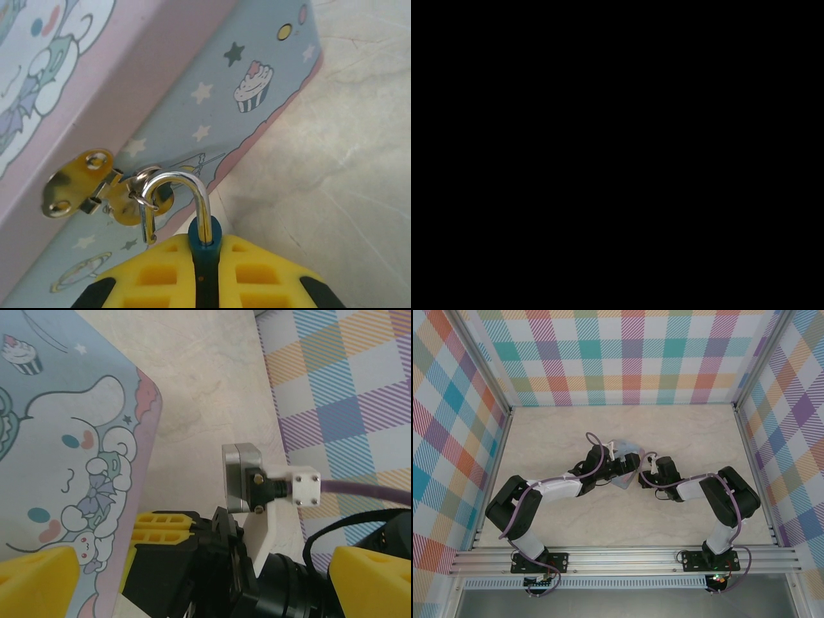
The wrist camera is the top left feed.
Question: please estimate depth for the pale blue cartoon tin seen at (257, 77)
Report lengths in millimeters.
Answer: approximately 81 mm

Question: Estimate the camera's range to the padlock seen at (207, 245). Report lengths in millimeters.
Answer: approximately 77 mm

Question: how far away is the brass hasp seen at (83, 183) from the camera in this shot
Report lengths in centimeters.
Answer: approximately 6.2 cm

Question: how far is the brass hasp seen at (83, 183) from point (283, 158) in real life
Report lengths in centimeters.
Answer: approximately 7.5 cm

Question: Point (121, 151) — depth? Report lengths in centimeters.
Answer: approximately 6.6 cm

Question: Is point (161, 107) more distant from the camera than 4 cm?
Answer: yes

